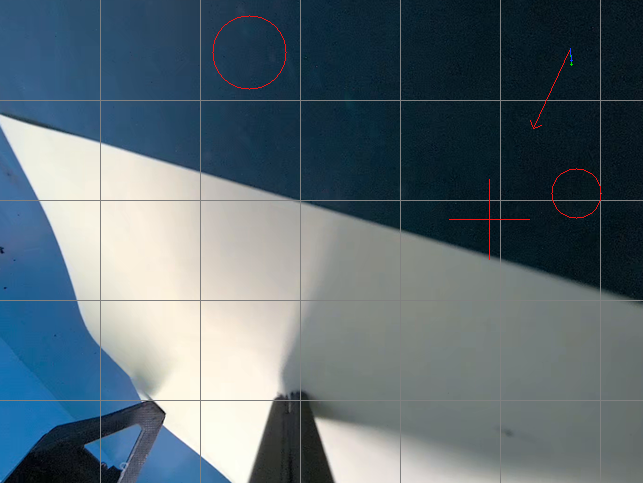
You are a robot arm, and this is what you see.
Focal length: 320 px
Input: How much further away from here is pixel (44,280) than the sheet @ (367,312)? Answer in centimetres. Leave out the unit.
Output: 11.0
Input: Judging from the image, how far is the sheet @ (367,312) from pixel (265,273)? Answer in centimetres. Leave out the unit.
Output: 2.4
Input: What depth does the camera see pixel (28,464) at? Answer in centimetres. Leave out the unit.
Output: 16.2
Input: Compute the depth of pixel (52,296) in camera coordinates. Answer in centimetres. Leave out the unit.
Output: 18.4
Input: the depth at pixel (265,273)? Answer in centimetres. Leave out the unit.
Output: 7.1
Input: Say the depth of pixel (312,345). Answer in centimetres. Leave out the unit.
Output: 7.8
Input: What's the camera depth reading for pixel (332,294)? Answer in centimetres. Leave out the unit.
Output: 6.5
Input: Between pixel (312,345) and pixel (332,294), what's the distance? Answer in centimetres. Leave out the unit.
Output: 1.9
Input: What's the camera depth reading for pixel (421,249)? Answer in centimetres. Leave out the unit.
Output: 5.1
